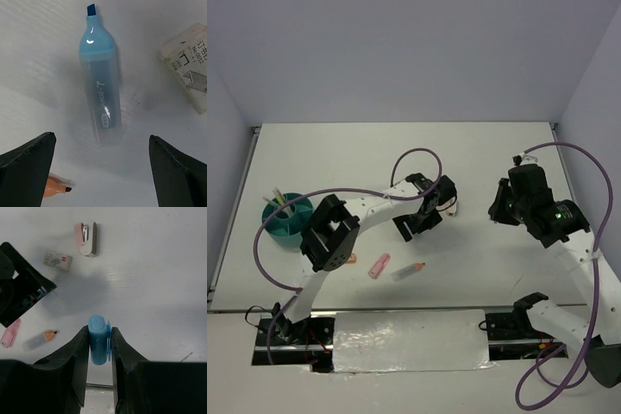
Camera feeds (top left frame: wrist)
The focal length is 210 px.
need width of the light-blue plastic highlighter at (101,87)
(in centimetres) Looks like 2.6 centimetres.
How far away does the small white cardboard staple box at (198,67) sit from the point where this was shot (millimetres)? Close to 132 millimetres.
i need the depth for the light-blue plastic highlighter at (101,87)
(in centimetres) It's roughly 14.1 centimetres from the lens.
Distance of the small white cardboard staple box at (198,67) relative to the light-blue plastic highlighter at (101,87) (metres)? That's roughly 0.064 metres.
